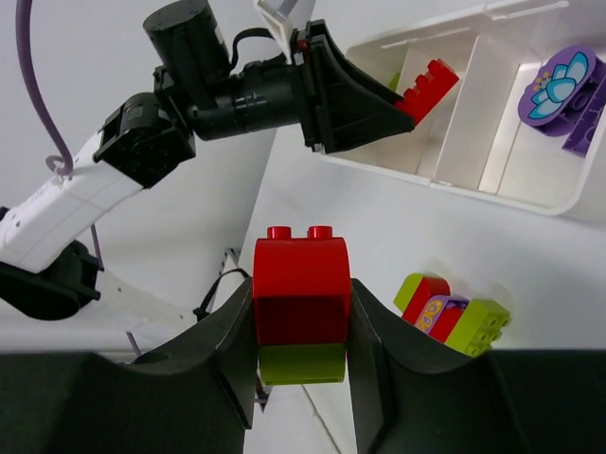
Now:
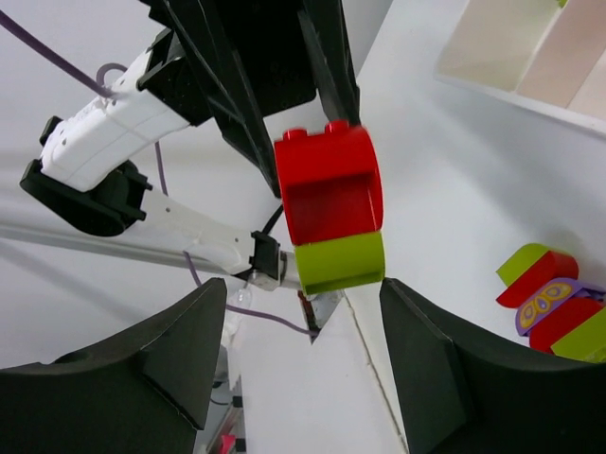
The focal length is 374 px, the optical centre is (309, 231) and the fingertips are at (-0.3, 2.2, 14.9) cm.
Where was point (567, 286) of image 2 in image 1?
[439, 301]
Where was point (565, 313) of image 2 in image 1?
[442, 323]
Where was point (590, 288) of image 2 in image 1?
[455, 300]
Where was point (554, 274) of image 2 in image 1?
[430, 295]
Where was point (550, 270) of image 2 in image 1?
[427, 292]
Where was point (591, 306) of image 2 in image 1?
[457, 313]
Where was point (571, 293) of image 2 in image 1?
[443, 306]
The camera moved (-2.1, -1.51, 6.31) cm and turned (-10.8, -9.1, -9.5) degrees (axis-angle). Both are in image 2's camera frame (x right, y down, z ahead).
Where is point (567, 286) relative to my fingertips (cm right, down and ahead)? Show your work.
In image 1: (439, 301)
Lens distortion: small
Without the rotation = (439, 301) rotated by (10.8, 9.1, 9.5) degrees = (497, 259)
Parallax in x = 497 - 567 = -70 px
Pixels from centre = 497 - 309 = 188 px
Depth = (focal length · move right - pixels from centre · move ahead) / parallax = (374 · (-2.1) - 188 · 6.31) / (-70) = (-785.4 - 1186.28) / (-70) = -1971.68 / (-70) = 28.2 cm
Right of the camera ≈ 19.7 cm
Down from the camera ≈ 4.2 cm
Offset = (right, down, depth) - fingertips = (19.7, 4.2, 28.2) - (-0.3, 2.2, 14.9) = (20.0, 2.0, 13.3) cm
Would the fingertips close on that exact spot? no
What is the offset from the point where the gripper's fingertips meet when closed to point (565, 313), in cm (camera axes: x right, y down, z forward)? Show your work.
In image 1: (442, 323)
Lens distortion: small
Without the rotation = (442, 323) rotated by (10.8, 9.1, 9.5) degrees = (495, 281)
Parallax in x = 495 - 565 = -70 px
Pixels from centre = 495 - 309 = 186 px
Depth = (focal length · move right - pixels from centre · move ahead) / parallax = (374 · (-2.1) - 186 · 6.31) / (-70) = (-785.4 - 1173.66) / (-70) = -1959.06 / (-70) = 28.0 cm
Right of the camera ≈ 19.4 cm
Down from the camera ≈ 6.2 cm
Offset = (right, down, depth) - fingertips = (19.4, 6.2, 28.0) - (-0.3, 2.2, 14.9) = (19.7, 4.0, 13.1) cm
Would the fingertips close on that exact spot? no
